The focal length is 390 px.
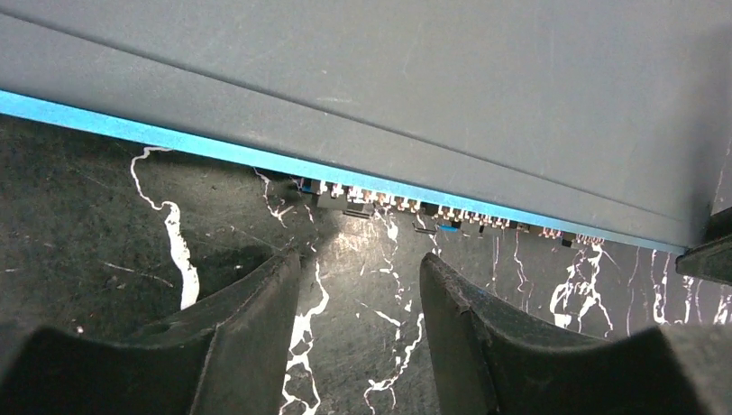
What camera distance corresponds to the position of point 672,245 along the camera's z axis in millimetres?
240

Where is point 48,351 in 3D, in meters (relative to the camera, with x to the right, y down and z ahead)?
(-0.029, 0.013, 0.035)

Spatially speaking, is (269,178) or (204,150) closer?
(204,150)

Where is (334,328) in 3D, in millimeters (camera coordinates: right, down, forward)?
(-14, 57, 182)

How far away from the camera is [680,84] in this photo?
216mm

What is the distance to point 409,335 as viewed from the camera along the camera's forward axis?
0.204 meters

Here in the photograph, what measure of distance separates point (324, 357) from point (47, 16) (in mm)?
156

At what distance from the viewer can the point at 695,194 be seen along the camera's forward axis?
245 mm

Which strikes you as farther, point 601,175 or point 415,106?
point 601,175

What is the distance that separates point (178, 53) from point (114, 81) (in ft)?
0.053

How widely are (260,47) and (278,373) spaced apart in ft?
0.297

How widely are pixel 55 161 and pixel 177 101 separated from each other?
2.25 inches

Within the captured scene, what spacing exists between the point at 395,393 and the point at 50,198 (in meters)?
0.176

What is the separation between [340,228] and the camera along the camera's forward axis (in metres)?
0.175

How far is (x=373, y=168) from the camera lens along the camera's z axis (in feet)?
0.421

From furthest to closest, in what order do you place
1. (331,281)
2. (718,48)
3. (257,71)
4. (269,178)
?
(718,48) → (331,281) → (269,178) → (257,71)

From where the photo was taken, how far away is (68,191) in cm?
12.4

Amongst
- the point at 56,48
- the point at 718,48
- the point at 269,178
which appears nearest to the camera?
the point at 56,48

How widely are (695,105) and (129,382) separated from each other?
29.9 cm

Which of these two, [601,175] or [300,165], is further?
[601,175]

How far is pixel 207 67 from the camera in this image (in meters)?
0.100

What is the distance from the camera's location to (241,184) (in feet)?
0.495

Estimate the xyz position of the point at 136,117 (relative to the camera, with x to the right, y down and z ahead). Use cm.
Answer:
(-5.6, -2.2, 9.4)
